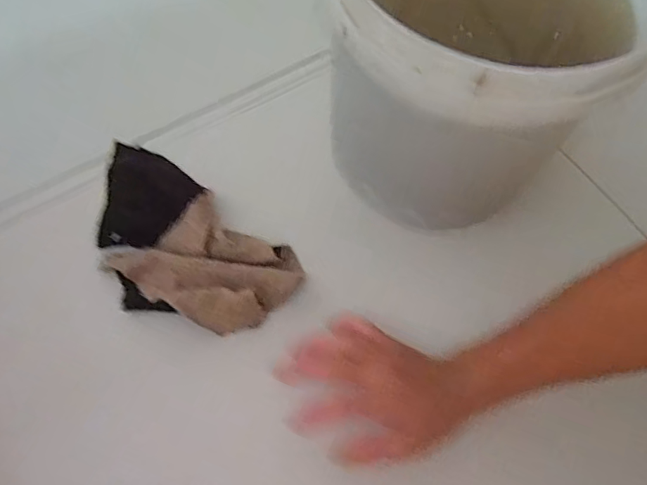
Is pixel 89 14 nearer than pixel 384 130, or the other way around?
pixel 384 130

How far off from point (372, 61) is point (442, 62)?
0.051 m

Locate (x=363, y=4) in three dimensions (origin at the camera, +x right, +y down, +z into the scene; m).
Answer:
(0.024, -0.146, 0.300)

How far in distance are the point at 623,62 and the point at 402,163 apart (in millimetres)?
193

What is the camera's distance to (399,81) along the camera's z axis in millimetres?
316

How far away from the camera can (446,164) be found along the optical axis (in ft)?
1.447

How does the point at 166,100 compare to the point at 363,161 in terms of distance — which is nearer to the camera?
the point at 363,161

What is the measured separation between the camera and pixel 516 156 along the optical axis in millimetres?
430

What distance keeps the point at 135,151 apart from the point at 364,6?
0.312 meters

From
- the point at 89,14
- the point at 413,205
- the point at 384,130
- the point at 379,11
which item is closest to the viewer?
the point at 379,11

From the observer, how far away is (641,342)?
313 mm

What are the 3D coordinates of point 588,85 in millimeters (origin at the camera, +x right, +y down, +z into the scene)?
(158, -94, 293)

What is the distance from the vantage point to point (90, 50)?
3.420ft

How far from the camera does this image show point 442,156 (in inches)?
17.07

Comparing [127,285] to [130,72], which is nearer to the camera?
[127,285]

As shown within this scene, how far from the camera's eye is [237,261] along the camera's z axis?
45.8 cm

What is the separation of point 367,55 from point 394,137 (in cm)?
11.7

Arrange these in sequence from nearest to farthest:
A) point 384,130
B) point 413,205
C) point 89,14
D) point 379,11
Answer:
point 379,11
point 384,130
point 413,205
point 89,14

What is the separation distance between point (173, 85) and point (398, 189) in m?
0.814

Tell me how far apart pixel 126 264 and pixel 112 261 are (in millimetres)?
15

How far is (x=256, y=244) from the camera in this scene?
473mm

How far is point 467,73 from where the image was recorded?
0.948 ft

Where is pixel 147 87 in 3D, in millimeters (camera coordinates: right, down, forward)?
(-392, -347, 1095)
